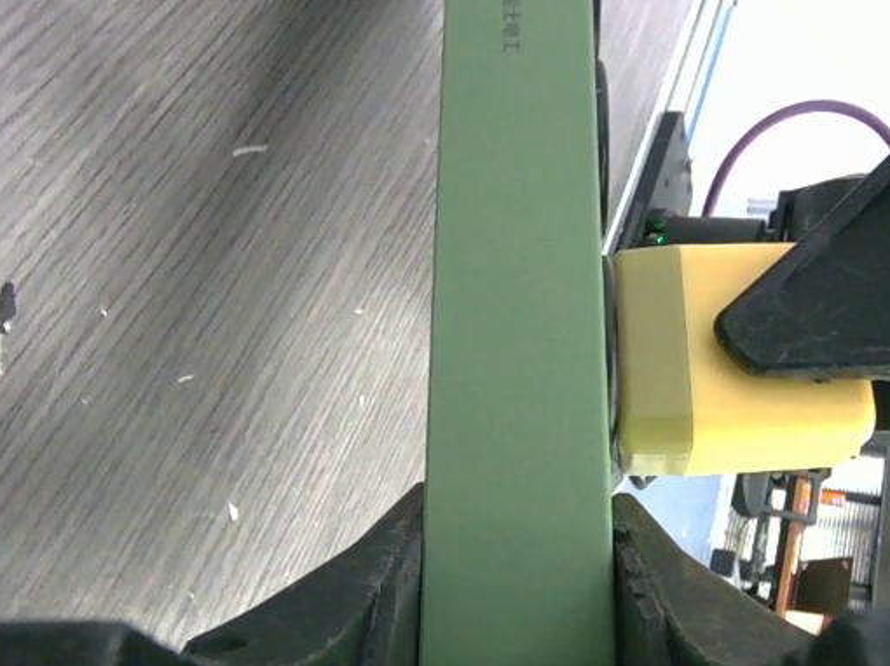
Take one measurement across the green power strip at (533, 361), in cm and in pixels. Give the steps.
Real size ≈ 2.8 cm
Edge pixels: (431, 361), (604, 361)
Size in pixels = 604 - 431 = 173 px
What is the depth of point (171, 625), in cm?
15.1
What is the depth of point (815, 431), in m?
0.13
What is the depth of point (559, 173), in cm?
13.1
